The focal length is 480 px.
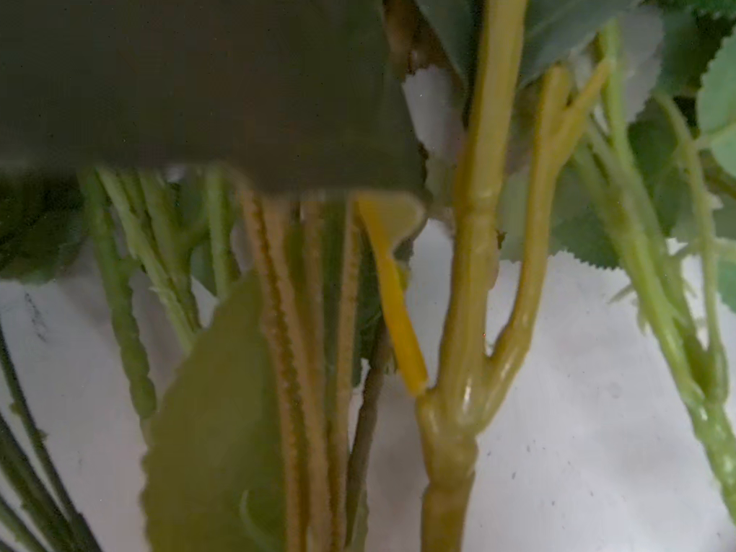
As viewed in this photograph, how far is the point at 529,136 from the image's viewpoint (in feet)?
0.26

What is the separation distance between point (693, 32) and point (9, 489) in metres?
0.20

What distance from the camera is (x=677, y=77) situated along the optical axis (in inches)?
3.21

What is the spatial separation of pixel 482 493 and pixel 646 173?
0.09 m

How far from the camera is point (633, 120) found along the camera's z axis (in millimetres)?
84

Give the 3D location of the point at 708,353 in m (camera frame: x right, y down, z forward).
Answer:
(0.063, 0.013, 0.079)

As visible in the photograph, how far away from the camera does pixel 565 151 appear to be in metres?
0.08

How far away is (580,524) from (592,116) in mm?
102

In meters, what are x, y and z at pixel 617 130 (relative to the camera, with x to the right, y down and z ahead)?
(0.043, -0.023, 0.078)

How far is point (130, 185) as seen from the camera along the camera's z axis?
13.1 cm

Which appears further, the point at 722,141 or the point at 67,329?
the point at 67,329

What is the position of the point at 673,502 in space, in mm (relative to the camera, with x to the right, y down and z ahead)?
(85, 59, 117)

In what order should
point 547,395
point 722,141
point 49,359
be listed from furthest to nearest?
point 49,359 > point 547,395 > point 722,141

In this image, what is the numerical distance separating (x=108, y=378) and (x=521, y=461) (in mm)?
127

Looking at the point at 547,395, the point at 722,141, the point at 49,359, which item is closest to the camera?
the point at 722,141

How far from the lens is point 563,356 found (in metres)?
0.13

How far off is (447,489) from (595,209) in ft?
0.18

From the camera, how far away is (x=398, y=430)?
140mm

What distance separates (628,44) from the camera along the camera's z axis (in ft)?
0.26

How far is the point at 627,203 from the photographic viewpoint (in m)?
0.08

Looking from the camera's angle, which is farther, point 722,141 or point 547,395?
point 547,395

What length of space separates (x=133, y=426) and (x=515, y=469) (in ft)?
0.38

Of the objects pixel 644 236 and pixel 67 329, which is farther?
pixel 67 329
